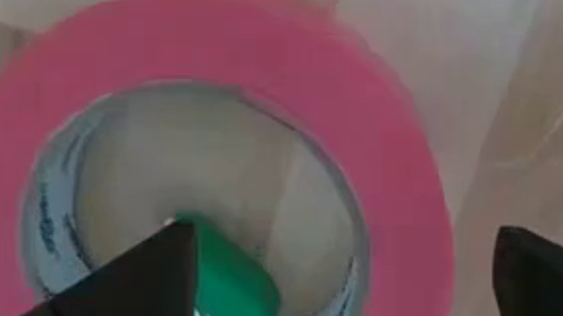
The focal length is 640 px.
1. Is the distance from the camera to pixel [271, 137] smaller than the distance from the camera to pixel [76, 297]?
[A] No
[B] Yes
A
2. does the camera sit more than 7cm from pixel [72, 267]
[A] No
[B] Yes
B
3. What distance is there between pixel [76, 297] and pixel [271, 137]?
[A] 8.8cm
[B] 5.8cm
A
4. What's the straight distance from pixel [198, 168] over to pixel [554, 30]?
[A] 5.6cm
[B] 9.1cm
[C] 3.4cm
B
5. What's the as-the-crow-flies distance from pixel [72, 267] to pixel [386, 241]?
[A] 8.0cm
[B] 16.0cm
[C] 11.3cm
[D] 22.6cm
A
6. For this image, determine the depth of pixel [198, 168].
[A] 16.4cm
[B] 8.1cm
A
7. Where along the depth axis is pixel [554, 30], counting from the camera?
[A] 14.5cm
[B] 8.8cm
A
